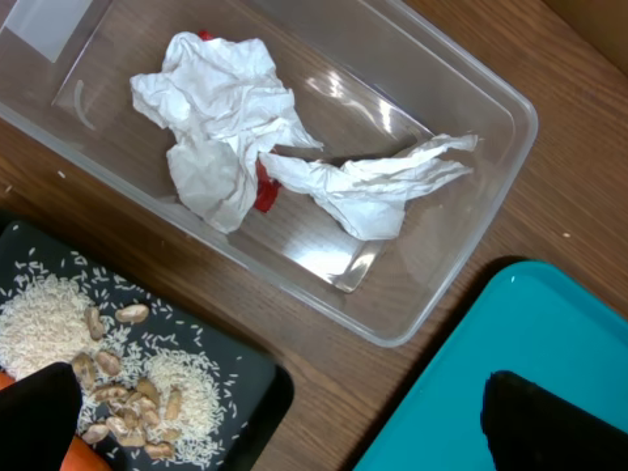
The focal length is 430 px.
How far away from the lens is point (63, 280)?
1.051 feet

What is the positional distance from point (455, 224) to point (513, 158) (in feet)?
0.18

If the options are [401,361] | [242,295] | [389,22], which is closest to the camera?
[389,22]

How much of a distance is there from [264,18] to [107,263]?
0.24 metres

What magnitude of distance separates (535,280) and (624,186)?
0.409 ft

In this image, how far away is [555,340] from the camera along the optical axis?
410 mm

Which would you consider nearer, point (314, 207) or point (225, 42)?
point (225, 42)

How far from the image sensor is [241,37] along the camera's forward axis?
0.34 meters

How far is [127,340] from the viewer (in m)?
0.33

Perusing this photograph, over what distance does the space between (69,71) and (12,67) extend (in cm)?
6.2

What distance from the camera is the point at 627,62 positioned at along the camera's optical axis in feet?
1.29

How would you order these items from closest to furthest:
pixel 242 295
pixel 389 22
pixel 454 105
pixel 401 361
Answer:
pixel 389 22
pixel 454 105
pixel 242 295
pixel 401 361

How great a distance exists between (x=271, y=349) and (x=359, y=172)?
0.17 meters

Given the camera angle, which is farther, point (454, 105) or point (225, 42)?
point (454, 105)

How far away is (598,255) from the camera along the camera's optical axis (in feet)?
1.36

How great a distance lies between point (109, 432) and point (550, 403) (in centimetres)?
35.5

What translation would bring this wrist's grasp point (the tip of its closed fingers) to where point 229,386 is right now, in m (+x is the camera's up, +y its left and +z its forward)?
(-0.093, 0.064, 0.257)

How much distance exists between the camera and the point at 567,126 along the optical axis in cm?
40.0

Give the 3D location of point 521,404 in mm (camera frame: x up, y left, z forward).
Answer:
(-33, -40, 84)

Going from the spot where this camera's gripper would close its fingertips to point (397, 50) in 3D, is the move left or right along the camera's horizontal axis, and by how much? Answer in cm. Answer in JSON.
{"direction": "right", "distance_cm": 6.6}

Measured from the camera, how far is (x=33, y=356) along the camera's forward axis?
317 millimetres

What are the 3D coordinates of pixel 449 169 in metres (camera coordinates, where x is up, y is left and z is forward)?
(0.049, -0.099, 0.321)

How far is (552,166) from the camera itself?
40.0cm

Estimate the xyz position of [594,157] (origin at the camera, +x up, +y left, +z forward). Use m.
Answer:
(0.072, -0.257, 0.407)

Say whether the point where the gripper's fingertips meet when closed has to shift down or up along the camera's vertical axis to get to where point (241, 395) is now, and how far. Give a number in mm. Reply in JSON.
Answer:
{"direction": "down", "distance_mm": 101}

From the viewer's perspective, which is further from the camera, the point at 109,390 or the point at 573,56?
the point at 573,56

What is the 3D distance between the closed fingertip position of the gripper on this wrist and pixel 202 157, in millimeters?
242
